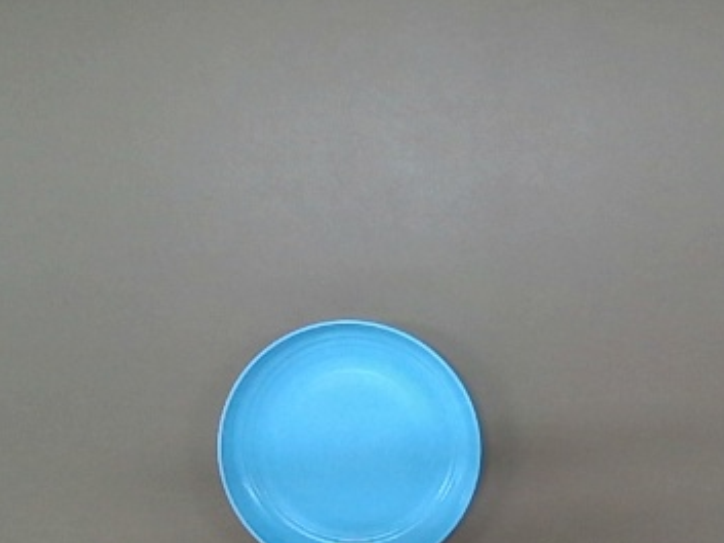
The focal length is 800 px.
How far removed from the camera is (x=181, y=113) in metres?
0.631

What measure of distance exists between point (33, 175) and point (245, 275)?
6.98 inches

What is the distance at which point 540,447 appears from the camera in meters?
0.603

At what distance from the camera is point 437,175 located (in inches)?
24.09

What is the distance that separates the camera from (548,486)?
1.975 feet

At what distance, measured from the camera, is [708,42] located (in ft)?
1.944

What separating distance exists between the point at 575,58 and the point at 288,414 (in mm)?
348

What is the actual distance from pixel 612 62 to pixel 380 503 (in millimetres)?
380

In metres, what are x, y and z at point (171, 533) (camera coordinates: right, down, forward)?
(-0.151, 0.209, 0.631)

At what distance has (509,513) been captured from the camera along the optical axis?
1.984 feet

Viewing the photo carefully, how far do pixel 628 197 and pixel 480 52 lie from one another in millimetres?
157

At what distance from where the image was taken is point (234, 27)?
0.627 metres

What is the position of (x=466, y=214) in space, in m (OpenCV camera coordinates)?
(0.081, -0.043, 0.610)

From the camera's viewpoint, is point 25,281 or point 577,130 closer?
point 577,130

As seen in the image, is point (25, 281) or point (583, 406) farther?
point (25, 281)

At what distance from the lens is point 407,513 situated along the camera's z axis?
1.980ft

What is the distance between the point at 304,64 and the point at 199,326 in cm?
21.5

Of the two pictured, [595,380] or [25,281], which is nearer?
[595,380]

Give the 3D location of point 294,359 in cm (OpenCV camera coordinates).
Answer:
(-5.0, 6.8, 61.2)

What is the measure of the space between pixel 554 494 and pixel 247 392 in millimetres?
252

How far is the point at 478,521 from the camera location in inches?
23.90
